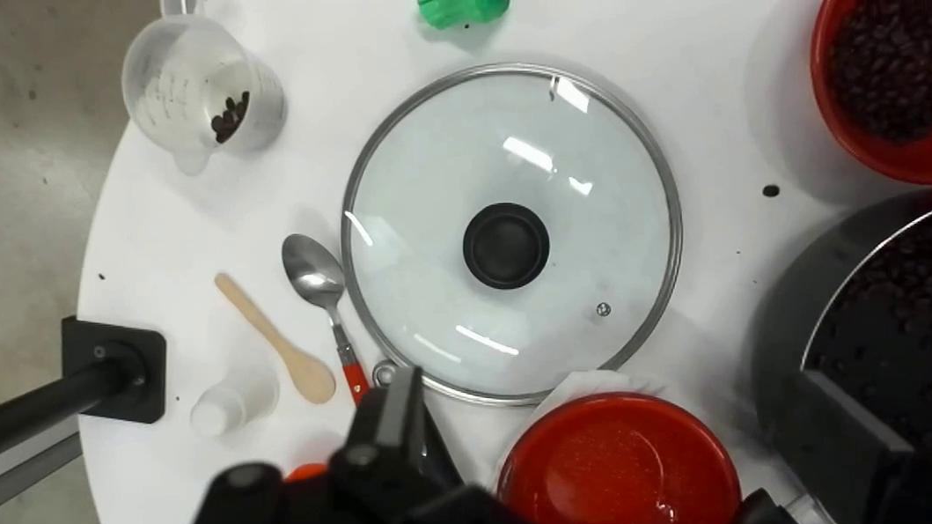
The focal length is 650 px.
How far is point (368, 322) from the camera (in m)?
0.495
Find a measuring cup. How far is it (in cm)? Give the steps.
Position in the image: (167, 98)
Endpoints: (153, 141), (243, 48)
Apparent size = sqrt((243 - 153)^2 + (141 - 48)^2) = 129 px
Real size: about 8.8 cm
Distance = focal length * real size / apparent size = 650 * 8.8 / 129 = 44.3 cm
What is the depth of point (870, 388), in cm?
46.5
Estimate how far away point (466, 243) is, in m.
0.440
